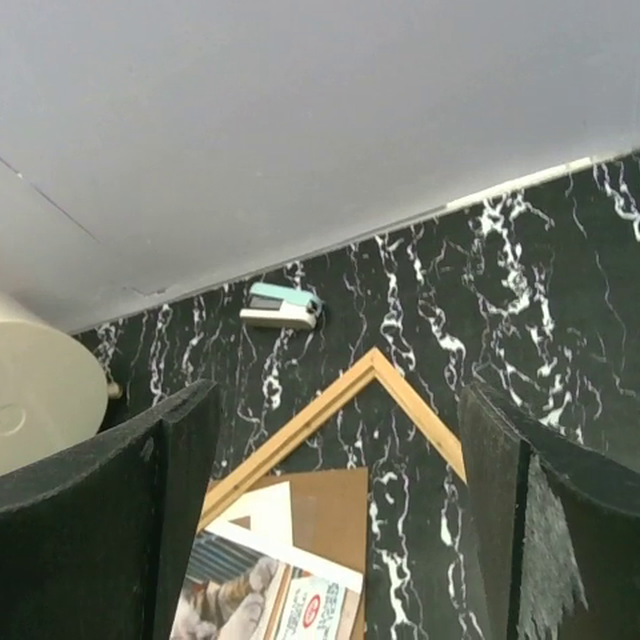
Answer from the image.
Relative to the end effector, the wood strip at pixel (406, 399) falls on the right.
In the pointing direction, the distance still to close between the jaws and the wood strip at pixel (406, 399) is 24 cm.
